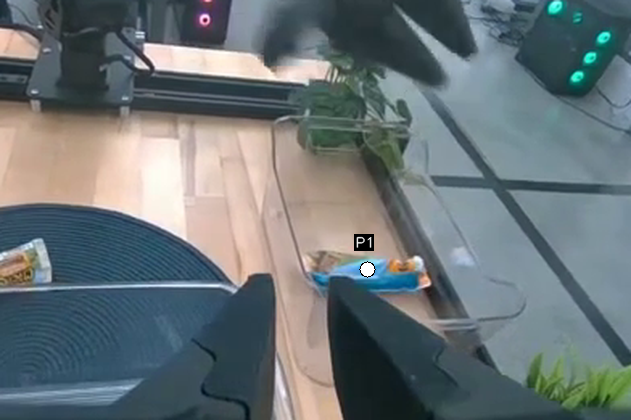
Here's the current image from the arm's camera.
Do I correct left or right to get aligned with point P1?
right
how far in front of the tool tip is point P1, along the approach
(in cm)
~36.6 centimeters
